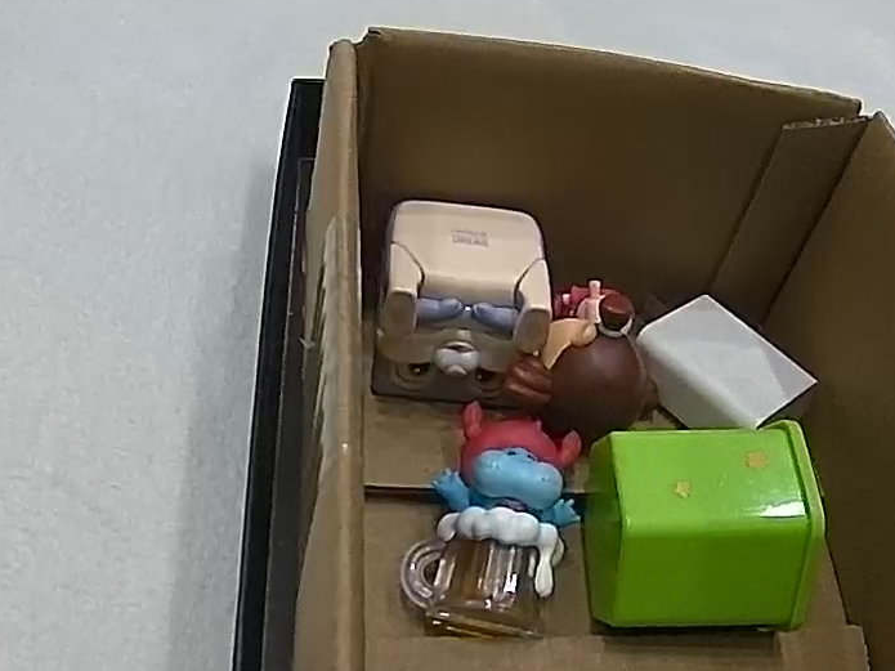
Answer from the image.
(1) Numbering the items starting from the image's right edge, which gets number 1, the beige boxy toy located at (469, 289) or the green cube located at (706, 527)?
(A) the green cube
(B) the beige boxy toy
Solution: (A) the green cube
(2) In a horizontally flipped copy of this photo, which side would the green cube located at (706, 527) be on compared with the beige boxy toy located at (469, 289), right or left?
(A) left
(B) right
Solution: (A) left
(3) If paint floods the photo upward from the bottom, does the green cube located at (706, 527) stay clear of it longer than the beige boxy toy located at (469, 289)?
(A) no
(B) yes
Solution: (A) no
